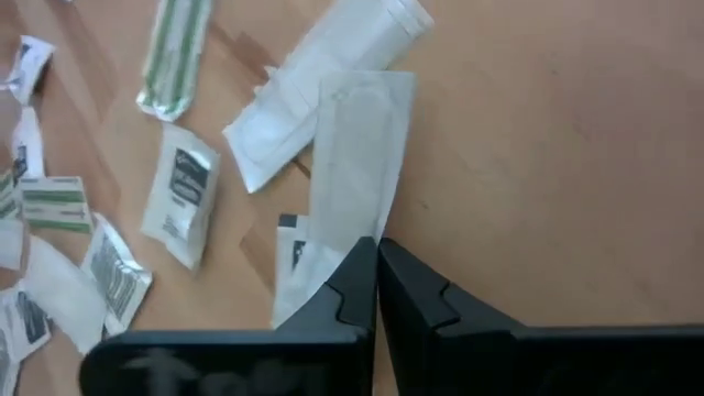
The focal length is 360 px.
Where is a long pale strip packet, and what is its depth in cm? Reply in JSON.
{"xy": [365, 111], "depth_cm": 11.2}
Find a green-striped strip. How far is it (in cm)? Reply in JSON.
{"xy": [77, 227], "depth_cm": 21.3}
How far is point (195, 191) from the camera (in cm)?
16.0
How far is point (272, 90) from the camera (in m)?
0.143
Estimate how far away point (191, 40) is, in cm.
17.0
